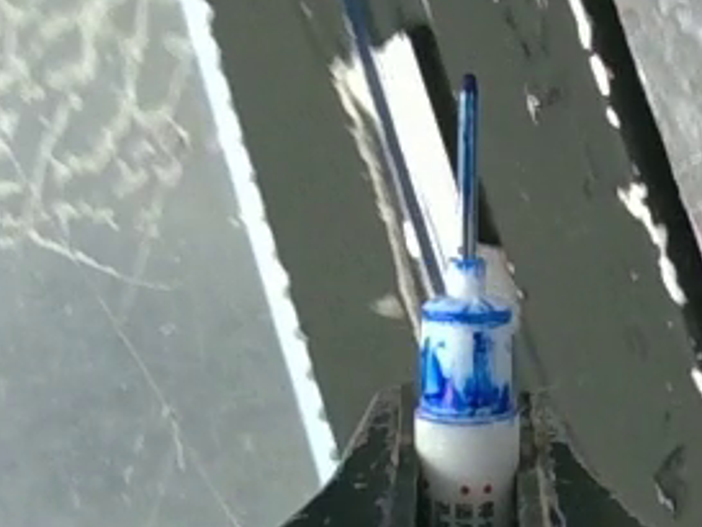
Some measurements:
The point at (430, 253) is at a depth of twenty-five centimetres.
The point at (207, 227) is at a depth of thirty-two centimetres.
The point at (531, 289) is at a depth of twenty-three centimetres.
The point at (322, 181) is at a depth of twenty-eight centimetres.
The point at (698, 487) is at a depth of twenty centimetres.
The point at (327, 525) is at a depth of ten centimetres.
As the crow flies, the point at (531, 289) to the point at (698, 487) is five centimetres.
